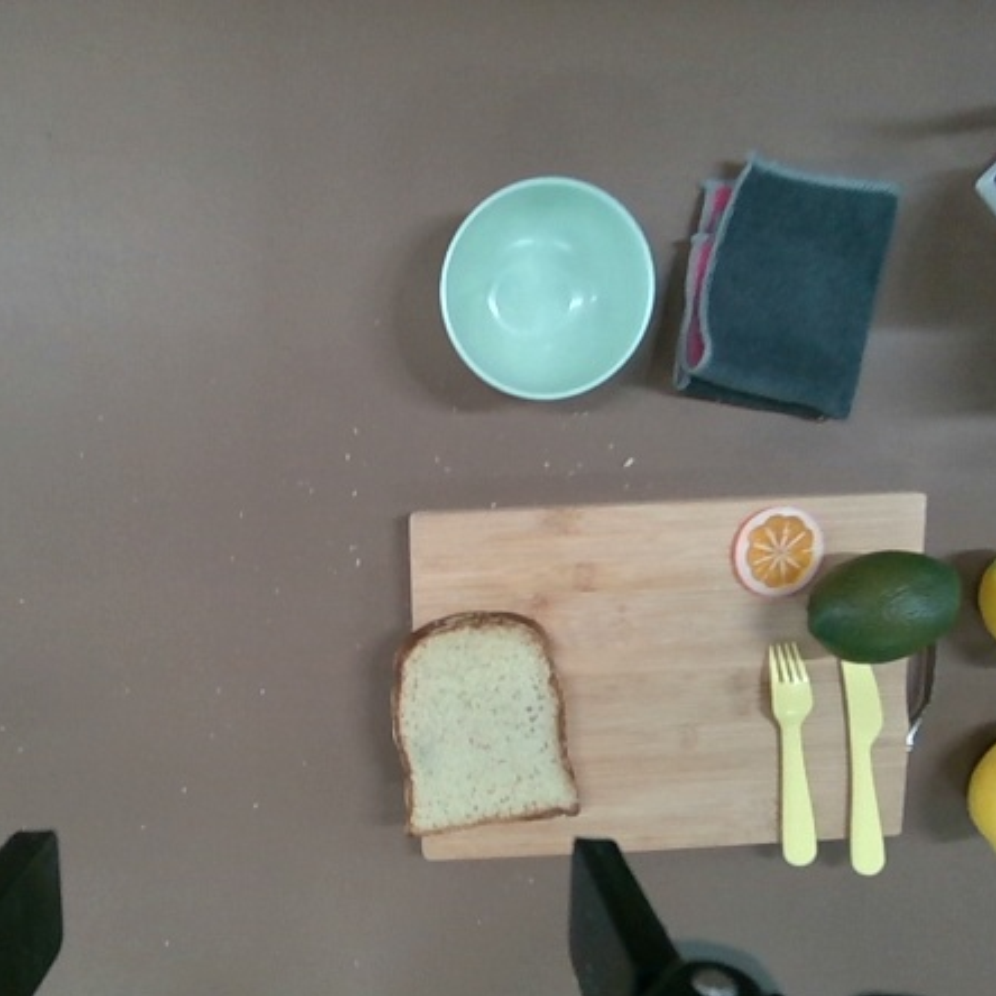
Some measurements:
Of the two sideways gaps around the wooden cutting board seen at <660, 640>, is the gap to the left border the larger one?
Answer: yes
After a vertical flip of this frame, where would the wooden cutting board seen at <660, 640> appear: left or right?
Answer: right
